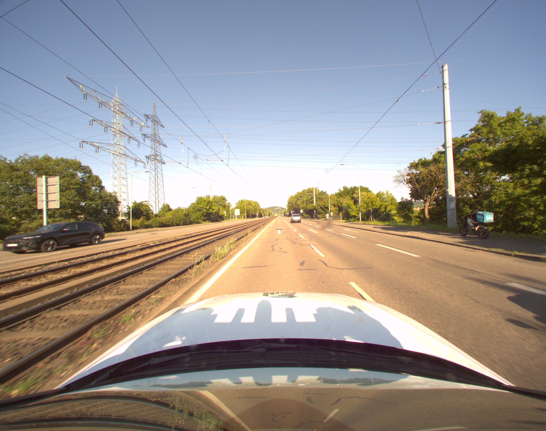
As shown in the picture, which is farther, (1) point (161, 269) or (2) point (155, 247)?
(2) point (155, 247)

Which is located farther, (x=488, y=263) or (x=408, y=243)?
(x=408, y=243)

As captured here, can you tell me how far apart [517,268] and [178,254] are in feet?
36.2

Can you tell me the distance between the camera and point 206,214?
65317 mm

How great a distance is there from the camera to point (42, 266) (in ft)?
22.8

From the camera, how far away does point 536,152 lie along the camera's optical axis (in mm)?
8273

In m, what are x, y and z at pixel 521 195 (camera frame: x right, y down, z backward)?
(14.46, -1.12, -12.08)

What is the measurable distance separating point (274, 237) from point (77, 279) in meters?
9.75

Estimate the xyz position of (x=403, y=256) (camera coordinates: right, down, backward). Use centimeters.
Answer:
(443, 147, -713)

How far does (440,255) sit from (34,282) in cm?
1262

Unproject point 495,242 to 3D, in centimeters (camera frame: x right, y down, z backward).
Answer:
(953, 119, -888)

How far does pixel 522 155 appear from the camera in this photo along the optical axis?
30.1ft

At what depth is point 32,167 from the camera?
79.3 ft

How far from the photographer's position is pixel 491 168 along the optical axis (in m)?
9.46

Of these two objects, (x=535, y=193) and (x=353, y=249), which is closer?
(x=353, y=249)

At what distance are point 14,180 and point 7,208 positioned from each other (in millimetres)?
4503

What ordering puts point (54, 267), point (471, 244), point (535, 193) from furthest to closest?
point (535, 193) > point (471, 244) > point (54, 267)

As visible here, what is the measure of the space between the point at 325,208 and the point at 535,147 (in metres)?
43.2

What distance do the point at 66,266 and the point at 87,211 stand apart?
2821cm

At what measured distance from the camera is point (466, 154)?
14778 millimetres

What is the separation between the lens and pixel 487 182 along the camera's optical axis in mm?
16928

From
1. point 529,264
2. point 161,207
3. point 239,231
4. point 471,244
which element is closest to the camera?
point 529,264

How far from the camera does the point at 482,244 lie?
870cm
